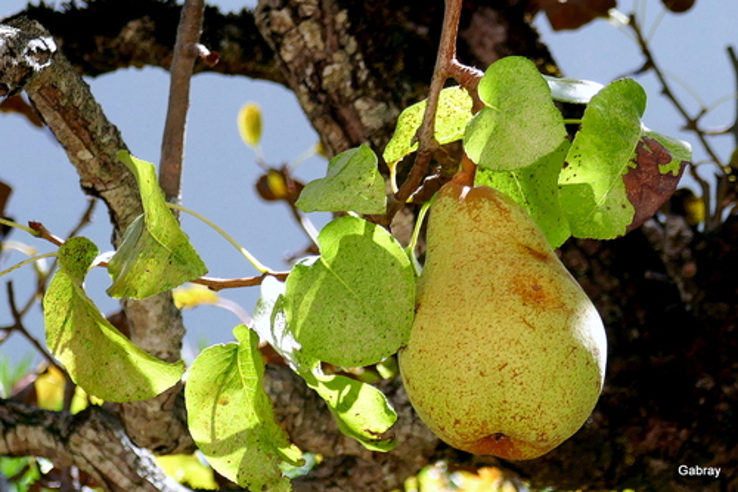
Hey, how wide's the pear seen at [501, 333]? (in mm) Just the number.
72

Along the viewing direction, how far away is the pear seen at [501, 333]? (in mm) Just the number.
441

What's the overall length of the cluster of leaves seen at [546, 148]? (in mm) Just the number.
105

